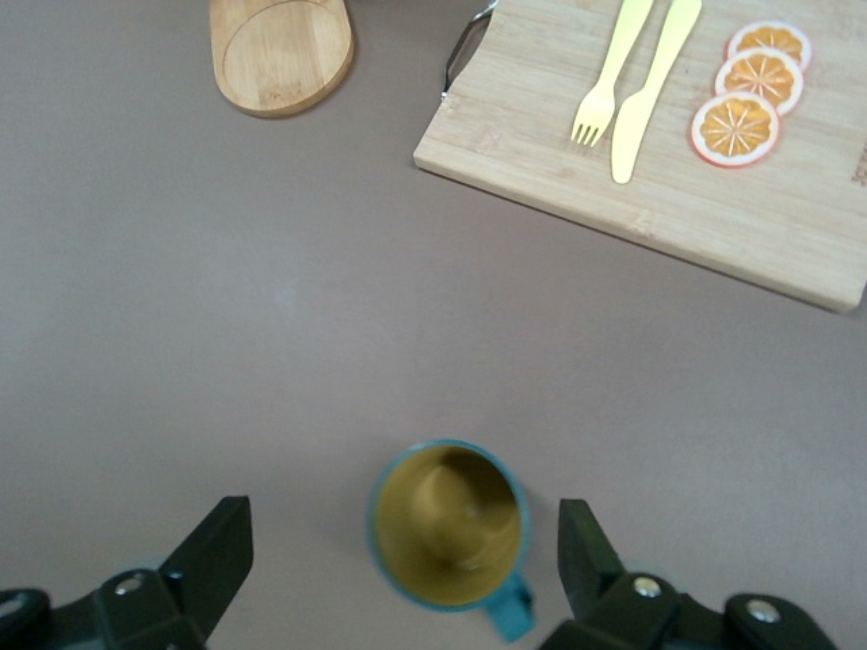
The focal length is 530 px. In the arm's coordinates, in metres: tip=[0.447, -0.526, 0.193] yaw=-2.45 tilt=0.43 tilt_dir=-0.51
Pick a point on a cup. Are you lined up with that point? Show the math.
Cup: at (446, 527)
Where the gripper would land: (473, 513)
Error right in the picture ≈ -0.018 m
Error up in the picture ≈ -0.009 m
Picture right, in the arm's axes = (cos(yaw), sin(yaw)) = (cos(-2.45), sin(-2.45)) = (-0.770, -0.638)
Picture up, in the arm's axes = (-sin(yaw), cos(yaw)) = (0.638, -0.770)
Move = error right · picture right + error up · picture up = -0.018 · (-0.770, -0.638) + (-0.009) · (0.638, -0.770) = (0.008, 0.018) m
Goal = tip + move = (0.447, -0.526) + (0.008, 0.018) = (0.455, -0.508) m
Distance to move = √(0.008² + 0.018²) = 0.01970 m
Lined up (within 0.02 m)? 0.01970 < 0.02, so yes
